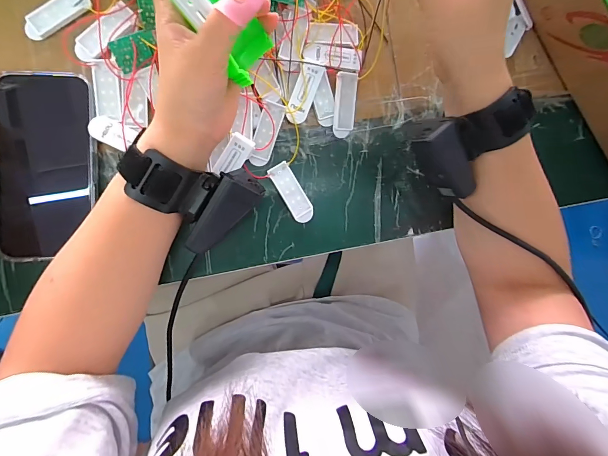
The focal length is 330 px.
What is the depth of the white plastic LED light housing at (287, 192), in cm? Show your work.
Endpoints: (274, 166), (308, 221)
Real size ≈ 6.1 cm
Size in the image = √((308 − 274)² + (221 − 166)²) = 65 px
Depth = focal length × real size ÷ size in the image = 330 × 6.1 ÷ 65 = 31.0 cm
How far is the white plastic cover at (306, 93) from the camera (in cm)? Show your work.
Endpoints: (314, 64), (293, 123)
Real size ≈ 5.7 cm
Size in the image = √((314 − 293)² + (123 − 64)²) = 63 px
Depth = focal length × real size ÷ size in the image = 330 × 5.7 ÷ 63 = 29.9 cm
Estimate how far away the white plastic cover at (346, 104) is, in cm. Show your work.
Endpoints: (347, 71), (342, 138)
Real size ≈ 6.2 cm
Size in the image = √((347 − 342)² + (138 − 71)²) = 67 px
Depth = focal length × real size ÷ size in the image = 330 × 6.2 ÷ 67 = 30.5 cm
